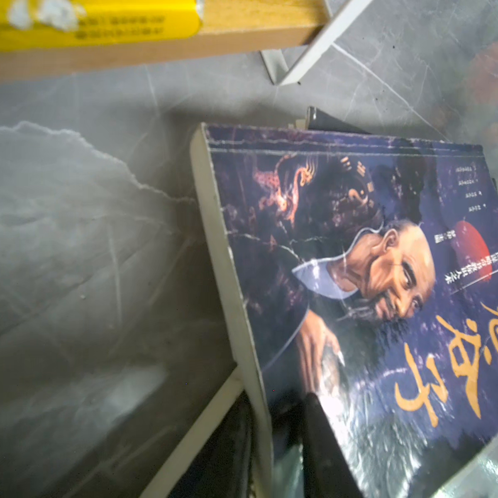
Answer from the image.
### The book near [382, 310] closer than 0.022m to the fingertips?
No

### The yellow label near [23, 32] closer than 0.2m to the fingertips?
Yes

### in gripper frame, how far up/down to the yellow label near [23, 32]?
Up by 0.102m

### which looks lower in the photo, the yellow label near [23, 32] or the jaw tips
The jaw tips

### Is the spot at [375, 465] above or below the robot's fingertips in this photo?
Below

